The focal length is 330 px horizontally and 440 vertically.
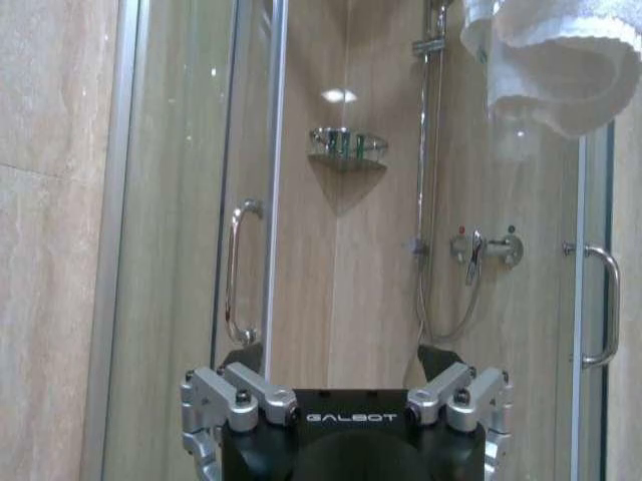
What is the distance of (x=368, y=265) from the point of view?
123.7 centimetres

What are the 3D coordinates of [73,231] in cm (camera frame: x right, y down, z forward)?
(-49.7, -2.0, 64.4)

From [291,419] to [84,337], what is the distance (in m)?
0.723

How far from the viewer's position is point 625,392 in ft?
2.563

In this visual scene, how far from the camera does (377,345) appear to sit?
117.9 centimetres

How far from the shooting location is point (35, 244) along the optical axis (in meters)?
0.600

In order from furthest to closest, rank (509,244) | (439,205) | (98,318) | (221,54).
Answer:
1. (439,205)
2. (509,244)
3. (98,318)
4. (221,54)

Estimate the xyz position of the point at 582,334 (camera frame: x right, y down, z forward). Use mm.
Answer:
(415, 107, 515)

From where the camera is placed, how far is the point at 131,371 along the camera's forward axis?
0.617 metres

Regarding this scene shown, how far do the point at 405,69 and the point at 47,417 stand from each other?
126.4 centimetres

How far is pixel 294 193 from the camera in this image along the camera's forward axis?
1156 millimetres

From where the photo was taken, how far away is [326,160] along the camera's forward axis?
49.38 inches

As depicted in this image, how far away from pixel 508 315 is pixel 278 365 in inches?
28.48

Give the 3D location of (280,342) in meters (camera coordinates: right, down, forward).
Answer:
(-0.145, 0.245, 1.098)

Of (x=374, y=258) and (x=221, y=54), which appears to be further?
(x=374, y=258)

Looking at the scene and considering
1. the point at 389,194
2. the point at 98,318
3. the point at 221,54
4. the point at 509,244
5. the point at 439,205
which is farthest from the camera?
the point at 389,194

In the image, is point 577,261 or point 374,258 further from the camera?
point 374,258

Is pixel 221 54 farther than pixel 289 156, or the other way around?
pixel 289 156

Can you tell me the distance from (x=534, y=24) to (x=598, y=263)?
37.1 cm

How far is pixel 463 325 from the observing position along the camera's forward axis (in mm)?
1008

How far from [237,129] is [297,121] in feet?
2.343

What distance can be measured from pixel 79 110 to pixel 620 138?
1251 mm

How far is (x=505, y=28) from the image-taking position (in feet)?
1.090
